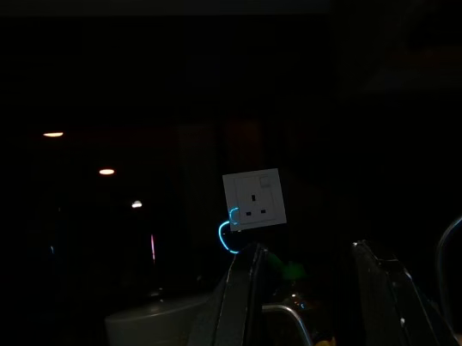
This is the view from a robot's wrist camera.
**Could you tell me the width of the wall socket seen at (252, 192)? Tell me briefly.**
About 8.2 centimetres across.

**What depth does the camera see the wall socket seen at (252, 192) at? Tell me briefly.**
51.7 centimetres, roughly.

